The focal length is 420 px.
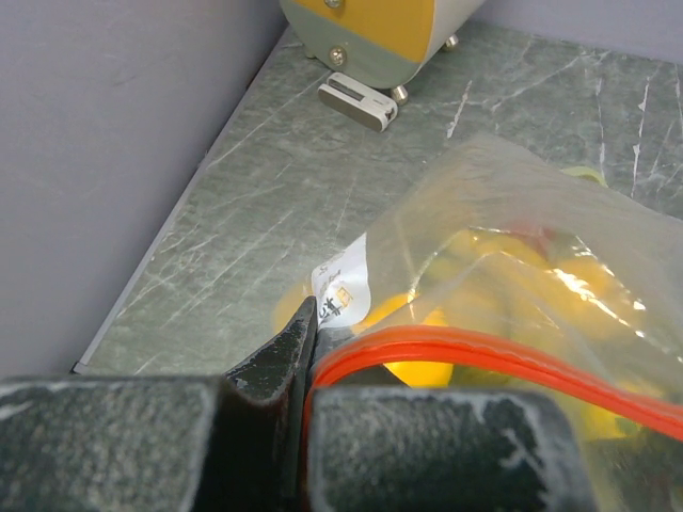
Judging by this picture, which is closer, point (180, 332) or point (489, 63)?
point (180, 332)

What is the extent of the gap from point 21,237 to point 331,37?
399mm

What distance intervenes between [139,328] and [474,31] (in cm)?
60.2

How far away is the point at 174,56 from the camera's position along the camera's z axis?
0.46m

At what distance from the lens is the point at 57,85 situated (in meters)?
0.35

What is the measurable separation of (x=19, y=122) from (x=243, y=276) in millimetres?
241

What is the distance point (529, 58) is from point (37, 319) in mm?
680

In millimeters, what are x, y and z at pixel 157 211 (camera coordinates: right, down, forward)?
(-228, -59, 518)

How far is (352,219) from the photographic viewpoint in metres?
0.49

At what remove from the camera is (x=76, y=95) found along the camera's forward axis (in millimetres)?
365

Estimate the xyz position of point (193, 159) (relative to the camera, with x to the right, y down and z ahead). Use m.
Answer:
(-0.195, -0.132, 0.553)

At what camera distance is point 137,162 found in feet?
1.51

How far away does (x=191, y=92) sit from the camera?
0.51m

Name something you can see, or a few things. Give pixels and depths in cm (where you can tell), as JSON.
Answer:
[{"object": "clear zip-top bag", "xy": [502, 203]}, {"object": "white label", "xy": [343, 288]}, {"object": "white block", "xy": [359, 100], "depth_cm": 53.3}]

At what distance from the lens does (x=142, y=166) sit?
1.538ft

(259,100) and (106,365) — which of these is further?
(259,100)

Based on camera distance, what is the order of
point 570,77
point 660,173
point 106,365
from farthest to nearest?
point 570,77 > point 660,173 > point 106,365

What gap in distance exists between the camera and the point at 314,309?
0.14 m
